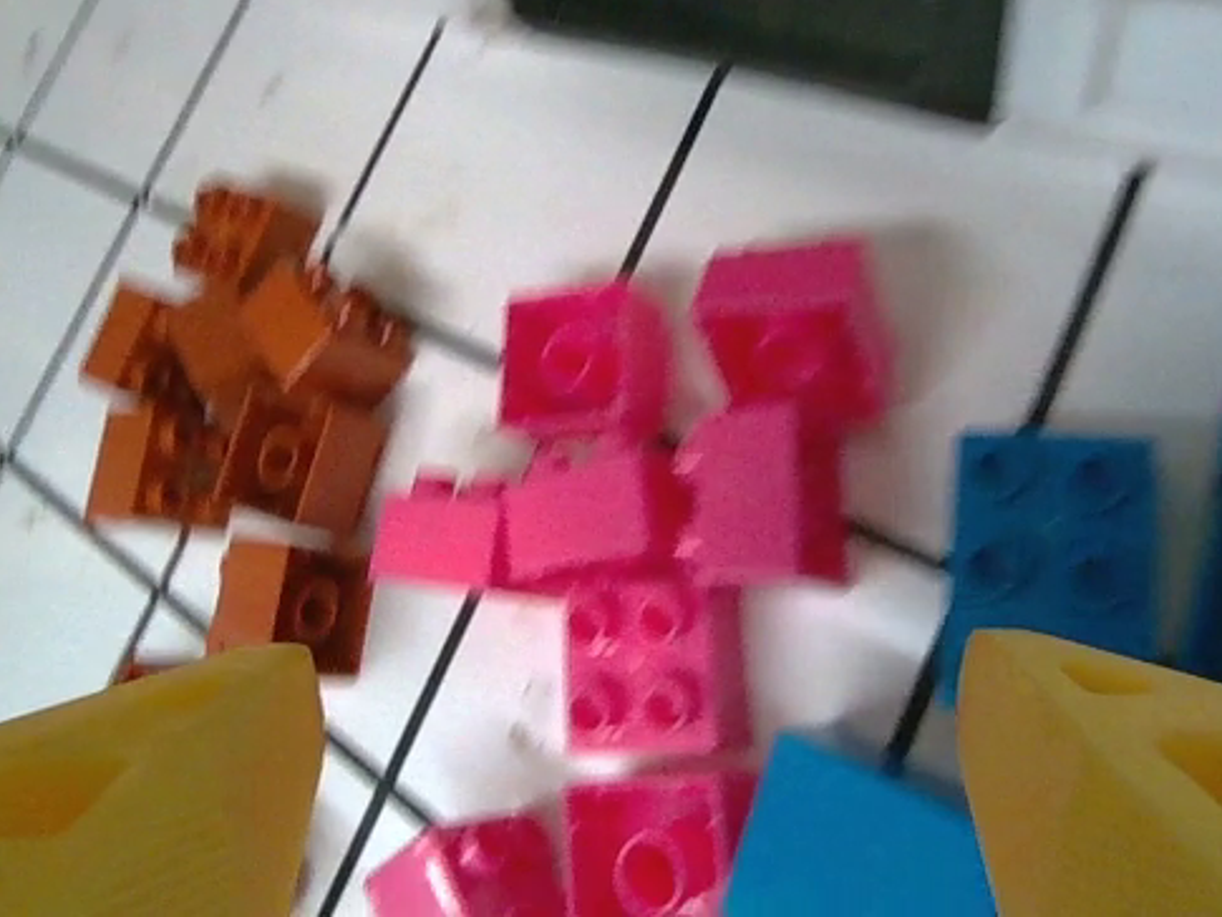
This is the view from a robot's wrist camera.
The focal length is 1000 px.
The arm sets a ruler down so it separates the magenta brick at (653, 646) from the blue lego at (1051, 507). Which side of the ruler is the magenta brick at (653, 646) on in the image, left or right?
left
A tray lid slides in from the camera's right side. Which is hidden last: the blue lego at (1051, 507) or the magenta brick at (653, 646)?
the magenta brick
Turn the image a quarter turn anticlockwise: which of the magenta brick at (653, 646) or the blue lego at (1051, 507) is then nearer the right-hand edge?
the magenta brick
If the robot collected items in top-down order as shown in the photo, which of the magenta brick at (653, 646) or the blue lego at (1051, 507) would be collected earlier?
the blue lego
